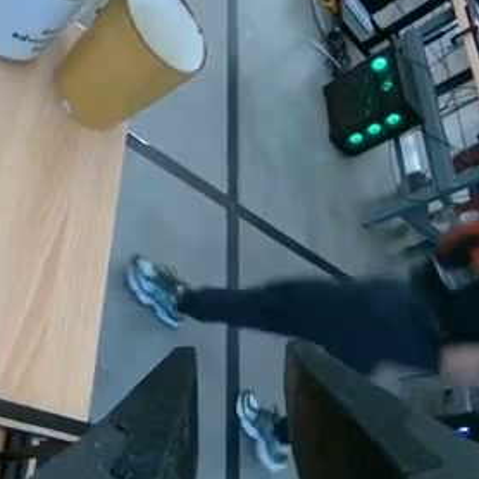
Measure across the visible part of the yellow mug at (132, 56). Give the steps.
Actual span ≈ 13.9 cm
Edge pixels: (74, 115), (184, 4)
Apparent span = √((184 − 74)² + (115 − 4)²) = 156 px
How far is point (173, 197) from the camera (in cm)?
217.5
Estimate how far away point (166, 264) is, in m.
2.02
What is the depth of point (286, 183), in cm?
283.5
